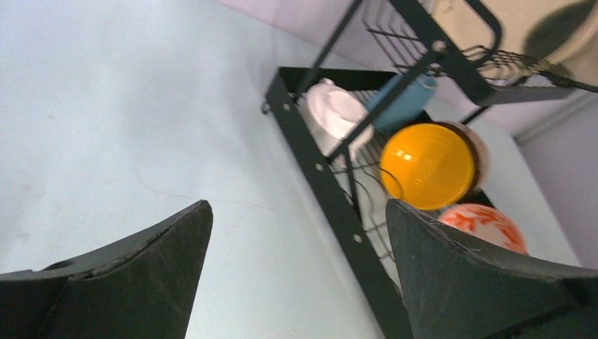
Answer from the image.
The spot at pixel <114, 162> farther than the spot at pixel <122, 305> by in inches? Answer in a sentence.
The spot at pixel <114, 162> is more remote from the camera than the spot at pixel <122, 305> by 9.5 inches.
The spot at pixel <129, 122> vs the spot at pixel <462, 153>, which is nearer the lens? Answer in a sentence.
Of the spot at pixel <129, 122> and the spot at pixel <462, 153>, the shallower in depth is the spot at pixel <129, 122>.
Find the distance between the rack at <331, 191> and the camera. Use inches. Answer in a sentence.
The z-distance from the camera to the rack at <331, 191> is 13.9 inches.
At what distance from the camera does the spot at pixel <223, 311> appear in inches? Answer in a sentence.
The scene depth at the spot at pixel <223, 311> is 11.5 inches.
